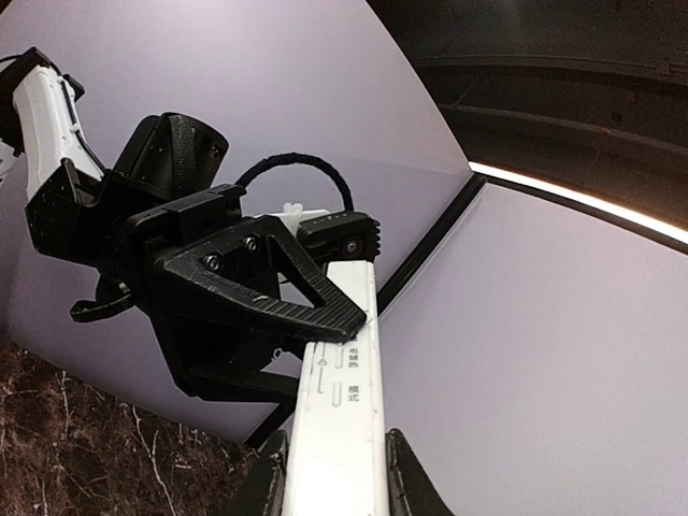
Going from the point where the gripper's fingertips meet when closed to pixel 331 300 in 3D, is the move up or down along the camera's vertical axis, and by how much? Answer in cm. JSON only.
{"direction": "up", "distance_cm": 3.7}

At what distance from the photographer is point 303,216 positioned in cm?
22.0

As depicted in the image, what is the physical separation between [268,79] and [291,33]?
0.327 feet

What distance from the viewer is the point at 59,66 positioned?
418mm

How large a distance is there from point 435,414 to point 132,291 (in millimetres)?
644

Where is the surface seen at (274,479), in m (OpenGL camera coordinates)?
(-0.013, -0.049, -0.071)

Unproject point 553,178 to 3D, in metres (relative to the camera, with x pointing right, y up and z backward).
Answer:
(1.528, 0.556, -2.219)

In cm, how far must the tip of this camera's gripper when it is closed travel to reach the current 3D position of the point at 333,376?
2.2

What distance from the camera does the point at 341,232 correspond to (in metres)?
0.216

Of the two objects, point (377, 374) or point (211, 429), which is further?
point (211, 429)

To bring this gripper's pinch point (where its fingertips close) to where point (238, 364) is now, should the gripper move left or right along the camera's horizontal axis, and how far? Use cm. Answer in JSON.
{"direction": "left", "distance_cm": 4.7}

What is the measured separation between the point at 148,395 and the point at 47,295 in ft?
1.021

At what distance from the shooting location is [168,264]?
131 mm

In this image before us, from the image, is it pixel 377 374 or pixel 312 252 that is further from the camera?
pixel 312 252

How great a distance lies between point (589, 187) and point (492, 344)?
2004mm

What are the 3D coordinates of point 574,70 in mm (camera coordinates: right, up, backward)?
(1563, 1223, -1824)

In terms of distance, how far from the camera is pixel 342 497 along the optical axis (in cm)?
7.1

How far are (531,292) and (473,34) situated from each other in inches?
103.43

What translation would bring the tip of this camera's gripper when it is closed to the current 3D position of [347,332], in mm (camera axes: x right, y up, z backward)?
(4, 27, -27)

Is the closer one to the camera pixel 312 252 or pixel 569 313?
pixel 312 252

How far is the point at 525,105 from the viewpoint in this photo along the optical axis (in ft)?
7.848

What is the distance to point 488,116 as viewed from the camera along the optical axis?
2.677m

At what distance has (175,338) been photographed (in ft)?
0.491

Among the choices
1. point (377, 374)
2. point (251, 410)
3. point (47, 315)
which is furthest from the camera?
point (251, 410)

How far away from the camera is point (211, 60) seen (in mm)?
542

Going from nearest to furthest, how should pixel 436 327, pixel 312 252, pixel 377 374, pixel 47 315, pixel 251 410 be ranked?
pixel 377 374
pixel 312 252
pixel 47 315
pixel 436 327
pixel 251 410

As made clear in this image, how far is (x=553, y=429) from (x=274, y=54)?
32.37 inches
